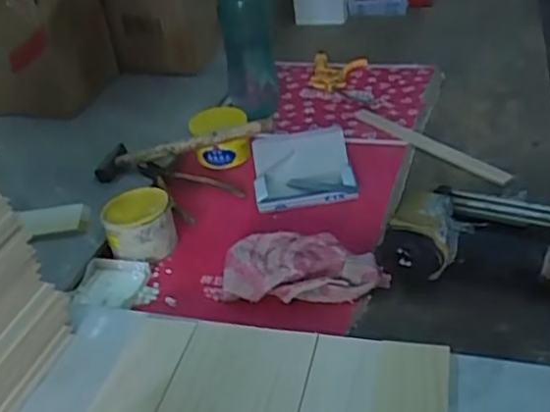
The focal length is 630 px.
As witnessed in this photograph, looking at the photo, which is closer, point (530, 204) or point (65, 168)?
point (530, 204)

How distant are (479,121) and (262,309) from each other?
494 mm

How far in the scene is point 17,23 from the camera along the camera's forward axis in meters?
0.989

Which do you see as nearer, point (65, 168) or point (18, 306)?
point (18, 306)

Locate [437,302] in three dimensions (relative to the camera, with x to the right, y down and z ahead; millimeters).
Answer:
(159, 95, 609)

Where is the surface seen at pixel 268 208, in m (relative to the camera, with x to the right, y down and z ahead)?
(-0.008, 0.003, 0.789)

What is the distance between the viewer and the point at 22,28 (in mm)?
995

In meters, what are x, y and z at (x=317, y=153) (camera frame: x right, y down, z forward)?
(0.057, -0.071, 0.840)

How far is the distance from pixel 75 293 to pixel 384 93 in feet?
2.032

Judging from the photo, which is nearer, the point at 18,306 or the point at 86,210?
the point at 18,306

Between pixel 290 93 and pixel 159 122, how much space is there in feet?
0.821

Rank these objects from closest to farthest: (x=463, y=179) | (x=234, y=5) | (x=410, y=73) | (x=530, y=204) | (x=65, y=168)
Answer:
(x=530, y=204) < (x=463, y=179) < (x=65, y=168) < (x=234, y=5) < (x=410, y=73)

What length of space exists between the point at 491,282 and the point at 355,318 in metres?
0.138

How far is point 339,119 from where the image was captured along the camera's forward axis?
998 millimetres

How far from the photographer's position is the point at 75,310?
643mm

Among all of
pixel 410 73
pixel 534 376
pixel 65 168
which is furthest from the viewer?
pixel 410 73

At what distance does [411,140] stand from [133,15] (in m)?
0.634

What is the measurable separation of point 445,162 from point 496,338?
336 mm

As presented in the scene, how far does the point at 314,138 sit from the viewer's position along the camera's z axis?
2.783 feet

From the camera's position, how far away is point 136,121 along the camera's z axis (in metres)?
1.058

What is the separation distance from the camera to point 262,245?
0.676 metres

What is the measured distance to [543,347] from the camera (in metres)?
0.543

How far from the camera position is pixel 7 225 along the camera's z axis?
1.761 ft
